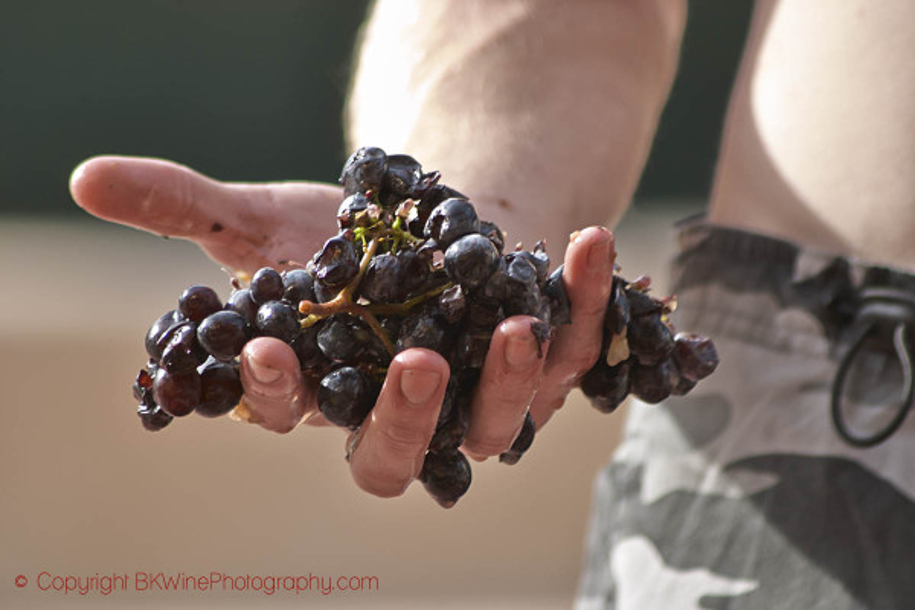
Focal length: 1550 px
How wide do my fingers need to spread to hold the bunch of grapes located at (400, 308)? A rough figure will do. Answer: 0.11 metres
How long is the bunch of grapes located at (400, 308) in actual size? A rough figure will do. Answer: 0.17 metres
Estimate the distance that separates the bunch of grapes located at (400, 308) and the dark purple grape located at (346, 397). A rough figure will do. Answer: 0.03 metres
